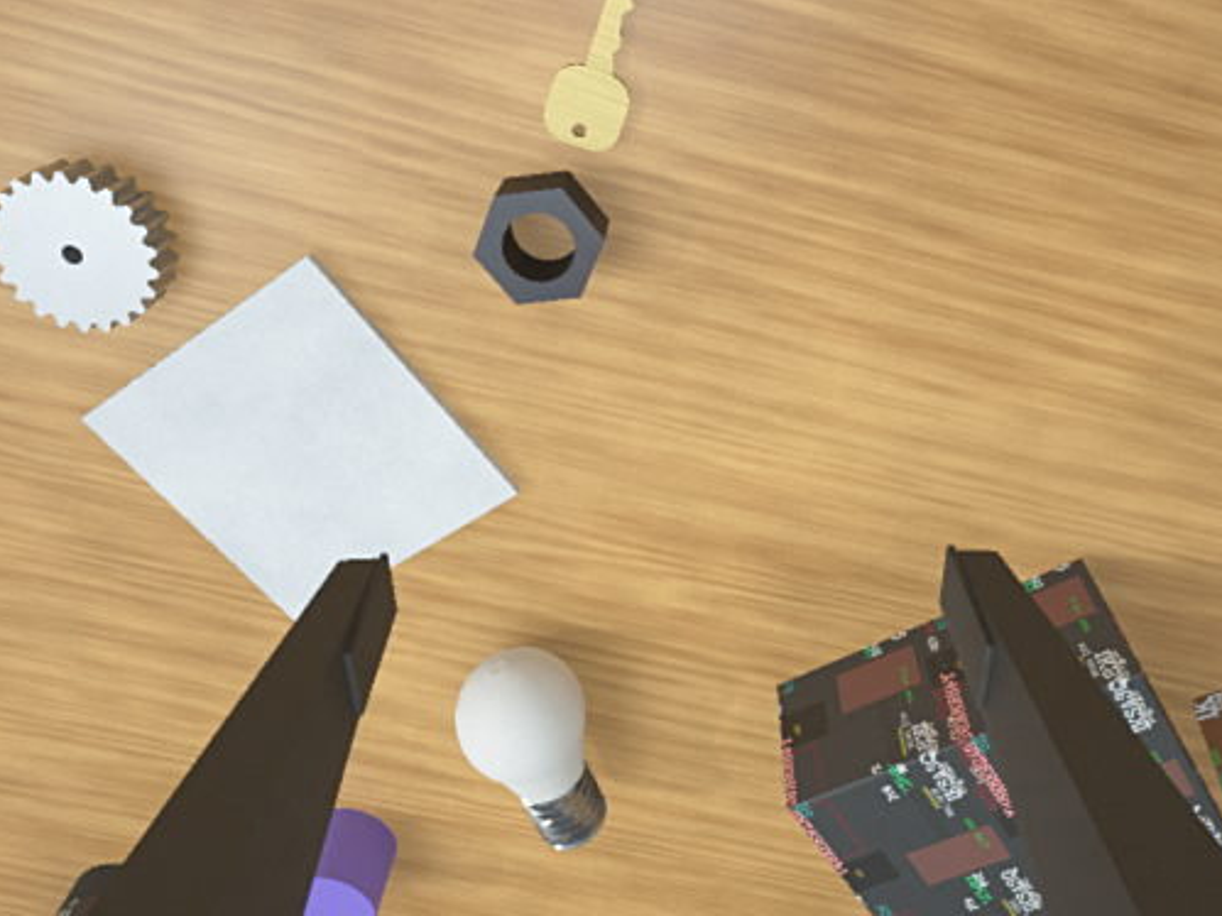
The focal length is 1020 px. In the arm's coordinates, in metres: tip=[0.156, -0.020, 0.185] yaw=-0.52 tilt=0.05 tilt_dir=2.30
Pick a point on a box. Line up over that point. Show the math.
Box: at (934, 770)
Where the gripper would land: (687, 194)
Gap right in the picture: about 0.076 m
Gap up in the picture: about -0.164 m
Picture right, in the arm's axes = (cos(yaw), sin(yaw)) = (cos(-0.52), sin(-0.52)) = (0.868, -0.497)
Picture up, in the arm's axes = (-sin(yaw), cos(yaw)) = (0.497, 0.868)
Move = gap right * picture right + gap up * picture up = 0.076 * (0.868, -0.497) + (-0.164) * (0.497, 0.868) = (-0.016, -0.180) m
New position = tip + move = (0.156, -0.020) + (-0.016, -0.180) = (0.140, -0.200) m
Length of the move = sqrt((-0.016)^2 + (-0.180)^2) = 0.181 m
Lined up before the move (within 0.02 m)? 0.181 >= 0.02, so no
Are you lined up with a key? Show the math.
Key: at (593, 79)
Where the gripper would land: (687, 194)
Gap right in the picture: about -0.024 m
Gap up in the picture: about 0.034 m
Picture right, in the arm's axes = (cos(yaw), sin(yaw)) = (cos(-0.52), sin(-0.52)) = (0.868, -0.497)
Picture up, in the arm's axes = (-sin(yaw), cos(yaw)) = (0.497, 0.868)
Move = gap right * picture right + gap up * picture up = -0.024 * (0.868, -0.497) + 0.034 * (0.497, 0.868) = (-0.004, 0.041) m
New position = tip + move = (0.156, -0.020) + (-0.004, 0.041) = (0.152, 0.021) m
Length of the move = sqrt((-0.004)^2 + 0.041^2) = 0.041 m
Lined up (within 0.02 m)? 0.041 >= 0.02, so no
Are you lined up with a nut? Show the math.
Nut: at (527, 268)
Where the gripper would land: (687, 194)
Gap right in the picture: about -0.045 m
Gap up in the picture: about -0.019 m
Picture right, in the arm's axes = (cos(yaw), sin(yaw)) = (cos(-0.52), sin(-0.52)) = (0.868, -0.497)
Picture up, in the arm's axes = (-sin(yaw), cos(yaw)) = (0.497, 0.868)
Move = gap right * picture right + gap up * picture up = -0.045 * (0.868, -0.497) + (-0.019) * (0.497, 0.868) = (-0.049, 0.006) m
New position = tip + move = (0.156, -0.020) + (-0.049, 0.006) = (0.107, -0.014) m
Length of the move = sqrt((-0.049)^2 + 0.006^2) = 0.049 m
Lined up (within 0.02 m)? 0.049 >= 0.02, so no
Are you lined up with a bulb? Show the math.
Bulb: at (532, 740)
Where the gripper would land: (687, 194)
Gap right in the picture: about -0.049 m
Gap up in the picture: about -0.168 m
Picture right, in the arm's axes = (cos(yaw), sin(yaw)) = (cos(-0.52), sin(-0.52)) = (0.868, -0.497)
Picture up, in the arm's axes = (-sin(yaw), cos(yaw)) = (0.497, 0.868)
Move = gap right * picture right + gap up * picture up = -0.049 * (0.868, -0.497) + (-0.168) * (0.497, 0.868) = (-0.126, -0.121) m
New position = tip + move = (0.156, -0.020) + (-0.126, -0.121) = (0.030, -0.141) m
Length of the move = sqrt((-0.126)^2 + (-0.121)^2) = 0.175 m
Lined up (within 0.02 m)? 0.175 >= 0.02, so no
